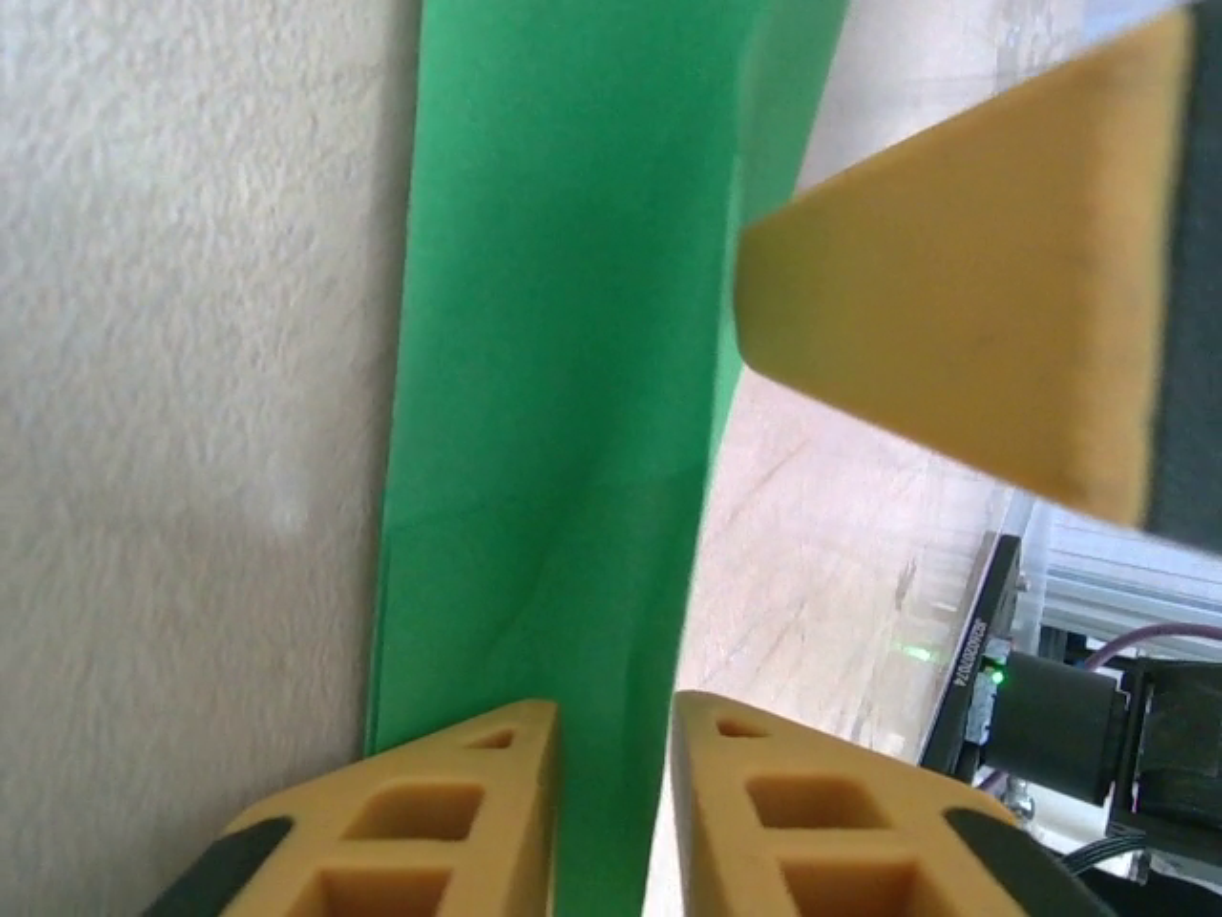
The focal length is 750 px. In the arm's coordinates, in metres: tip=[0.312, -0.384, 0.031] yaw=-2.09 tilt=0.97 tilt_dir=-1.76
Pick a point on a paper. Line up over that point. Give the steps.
Paper: at (552, 383)
Spot straight below the gripper: (609, 725)
Error right in the picture ≈ -0.004 m
Error up in the picture ≈ 0.043 m
Picture right, in the arm's axes = (cos(yaw), sin(yaw)) = (cos(-2.09), sin(-2.09)) = (-0.496, -0.868)
Picture up, in the arm's axes = (-sin(yaw), cos(yaw)) = (0.868, -0.496)
Move = error right × picture right + error up × picture up = -0.004 × (-0.496, -0.868) + 0.043 × (0.868, -0.496) = (0.039, -0.018) m
New position = tip + move = (0.312, -0.384) + (0.039, -0.018) = (0.351, -0.402) m
Length of the move = √(0.039² + (-0.018)²) = 0.043 m
Lined up to begin with (within 0.02 m)? 0.043 ≥ 0.02, so no
